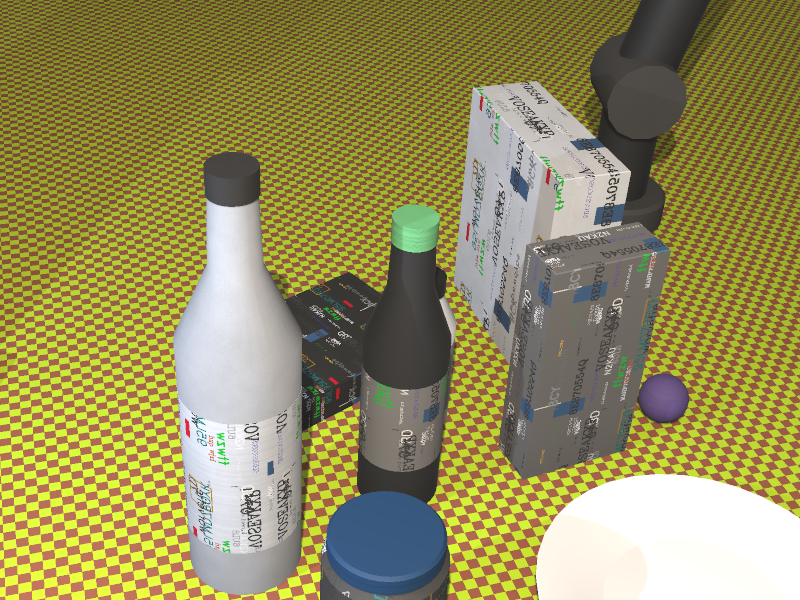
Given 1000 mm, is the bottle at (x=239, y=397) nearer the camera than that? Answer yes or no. Yes.
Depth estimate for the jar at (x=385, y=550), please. 638 mm.
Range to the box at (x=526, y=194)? 869 mm.
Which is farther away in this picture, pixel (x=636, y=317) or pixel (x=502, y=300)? Pixel (x=502, y=300).
